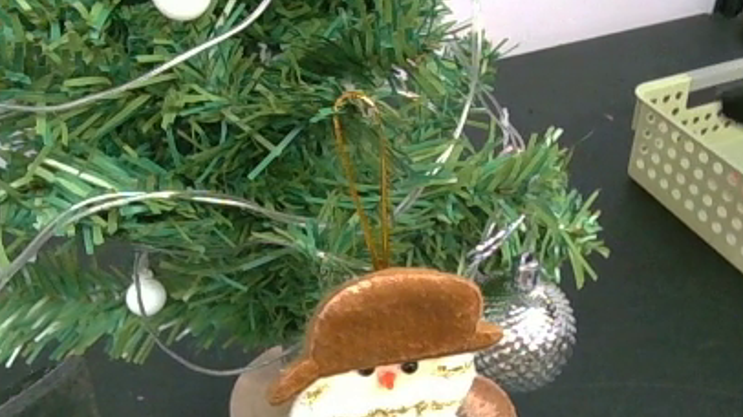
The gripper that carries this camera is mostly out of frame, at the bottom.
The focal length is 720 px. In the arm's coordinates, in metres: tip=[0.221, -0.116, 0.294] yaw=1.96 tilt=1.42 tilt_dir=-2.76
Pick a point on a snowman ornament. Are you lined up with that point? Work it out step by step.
Snowman ornament: at (383, 372)
Going straight down, the gripper lands: below the picture
Error right in the picture ≈ -0.010 m
Error up in the picture ≈ 0.068 m
Picture right, in the arm's axes = (cos(yaw), sin(yaw)) = (cos(1.96), sin(1.96)) = (-0.379, 0.925)
Picture up, in the arm's axes = (-sin(yaw), cos(yaw)) = (-0.925, -0.379)
Move = error right * picture right + error up * picture up = -0.010 * (-0.379, 0.925) + 0.068 * (-0.925, -0.379) = (-0.059, -0.035) m
Goal = tip + move = (0.221, -0.116) + (-0.059, -0.035) = (0.162, -0.151) m
Distance to move = sqrt((-0.059)^2 + (-0.035)^2) = 0.069 m
Lined up (within 0.02 m)? 0.069 >= 0.02, so no
